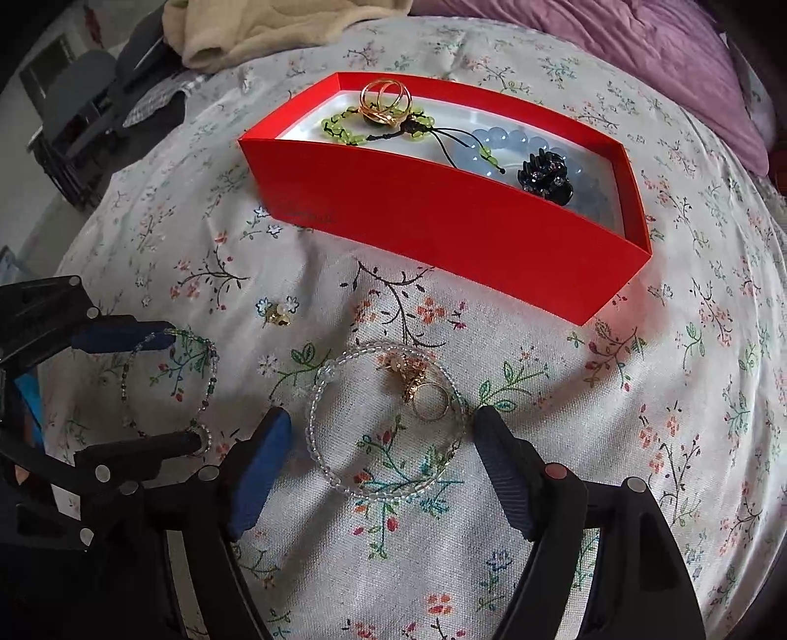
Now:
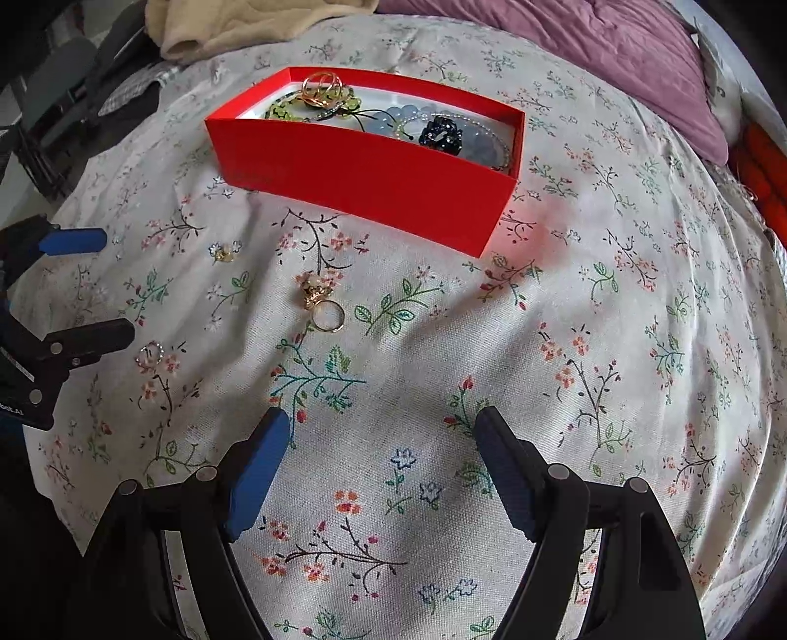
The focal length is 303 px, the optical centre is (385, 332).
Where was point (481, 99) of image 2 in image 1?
[570, 122]
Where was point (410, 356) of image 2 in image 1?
hidden
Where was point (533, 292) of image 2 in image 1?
[638, 370]
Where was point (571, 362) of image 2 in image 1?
[663, 446]
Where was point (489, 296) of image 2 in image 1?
[596, 378]
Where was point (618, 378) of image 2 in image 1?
[698, 452]
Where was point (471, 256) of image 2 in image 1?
[574, 324]
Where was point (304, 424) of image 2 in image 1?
[395, 532]
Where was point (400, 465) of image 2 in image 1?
[495, 567]
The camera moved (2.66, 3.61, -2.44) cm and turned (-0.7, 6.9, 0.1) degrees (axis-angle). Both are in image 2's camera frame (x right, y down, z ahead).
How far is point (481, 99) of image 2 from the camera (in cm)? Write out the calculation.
Match in image 1: (570, 122)
Lens distortion: too large to triangulate
Depth: about 14.4 cm
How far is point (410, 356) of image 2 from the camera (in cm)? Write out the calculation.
Match in image 1: hidden, so can't triangulate
Depth: about 13.5 cm
